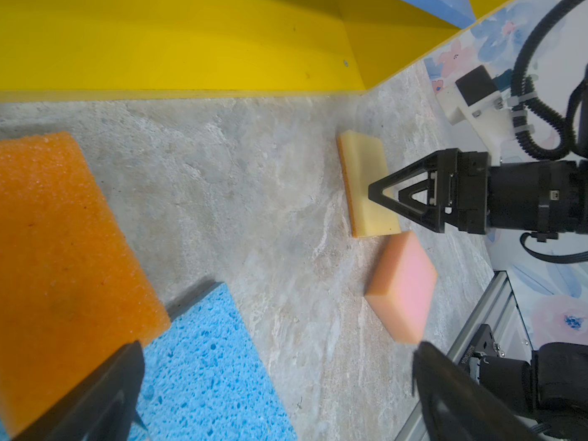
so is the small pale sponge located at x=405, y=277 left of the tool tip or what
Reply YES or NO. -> NO
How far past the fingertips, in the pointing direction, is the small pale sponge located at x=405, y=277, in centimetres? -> roughly 17.8 centimetres
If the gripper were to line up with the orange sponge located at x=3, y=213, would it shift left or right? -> left
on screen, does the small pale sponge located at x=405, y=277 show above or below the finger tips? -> above
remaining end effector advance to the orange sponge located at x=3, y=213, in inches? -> roughly 1.9 inches
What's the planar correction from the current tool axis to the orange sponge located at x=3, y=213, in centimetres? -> left by 12.0 centimetres, up by 2.6 centimetres
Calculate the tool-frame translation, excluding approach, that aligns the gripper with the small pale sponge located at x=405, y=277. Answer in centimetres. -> right by 14.5 centimetres, down by 12.7 centimetres
